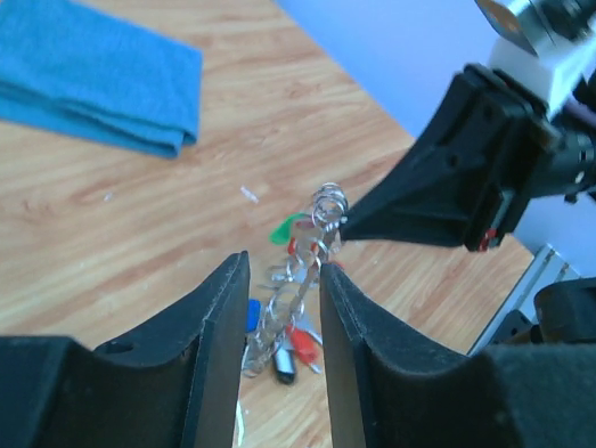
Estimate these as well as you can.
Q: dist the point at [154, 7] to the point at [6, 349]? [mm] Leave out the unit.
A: 735
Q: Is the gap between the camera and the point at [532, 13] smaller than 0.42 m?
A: yes
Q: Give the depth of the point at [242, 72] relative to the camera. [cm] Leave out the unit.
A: 65.6
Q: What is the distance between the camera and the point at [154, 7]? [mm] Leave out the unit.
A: 657
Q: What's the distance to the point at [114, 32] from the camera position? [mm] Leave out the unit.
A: 546
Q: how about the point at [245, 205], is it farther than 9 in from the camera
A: yes
